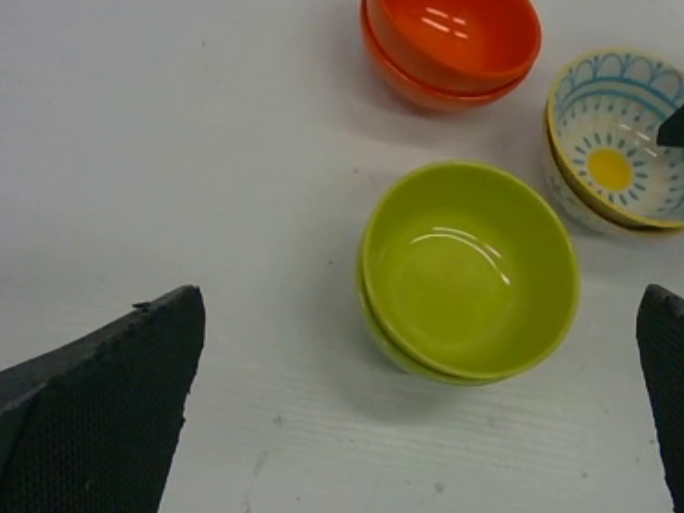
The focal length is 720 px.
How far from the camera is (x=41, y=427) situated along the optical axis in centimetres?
9.9

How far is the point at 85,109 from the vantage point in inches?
16.78

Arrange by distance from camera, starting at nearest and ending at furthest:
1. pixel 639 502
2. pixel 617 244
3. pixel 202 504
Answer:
pixel 202 504
pixel 639 502
pixel 617 244

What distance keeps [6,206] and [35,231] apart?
21mm

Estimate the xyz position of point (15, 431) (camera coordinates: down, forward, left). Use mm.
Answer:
(21, 93, 39)

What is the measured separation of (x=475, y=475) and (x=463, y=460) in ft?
0.03

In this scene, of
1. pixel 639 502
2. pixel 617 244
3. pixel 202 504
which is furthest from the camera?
pixel 617 244

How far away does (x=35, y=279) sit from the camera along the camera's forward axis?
1.279 feet

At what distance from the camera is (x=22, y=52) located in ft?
1.42

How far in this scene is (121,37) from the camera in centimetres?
44.6

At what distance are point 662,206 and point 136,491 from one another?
15.18 inches

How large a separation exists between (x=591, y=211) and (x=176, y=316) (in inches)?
12.69

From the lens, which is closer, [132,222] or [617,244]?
[132,222]

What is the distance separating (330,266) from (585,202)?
155 millimetres

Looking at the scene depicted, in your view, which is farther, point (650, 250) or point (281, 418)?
point (650, 250)

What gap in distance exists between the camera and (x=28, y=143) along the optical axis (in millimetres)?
414

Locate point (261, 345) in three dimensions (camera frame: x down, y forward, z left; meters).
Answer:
(0.047, 0.395, 0.041)

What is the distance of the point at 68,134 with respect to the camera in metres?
0.42

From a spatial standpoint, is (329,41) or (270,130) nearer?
(270,130)

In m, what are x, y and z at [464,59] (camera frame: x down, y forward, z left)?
(-0.126, 0.447, -0.079)

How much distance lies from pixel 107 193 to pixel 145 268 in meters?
0.05

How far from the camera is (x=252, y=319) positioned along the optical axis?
399mm

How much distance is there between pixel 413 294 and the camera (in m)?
0.39
